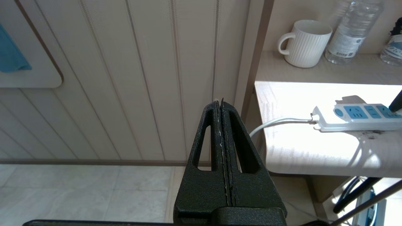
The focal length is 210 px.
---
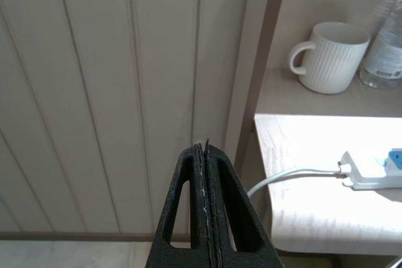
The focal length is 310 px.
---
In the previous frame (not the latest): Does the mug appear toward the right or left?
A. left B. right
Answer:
B.
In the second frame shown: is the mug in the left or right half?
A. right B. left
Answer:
A.
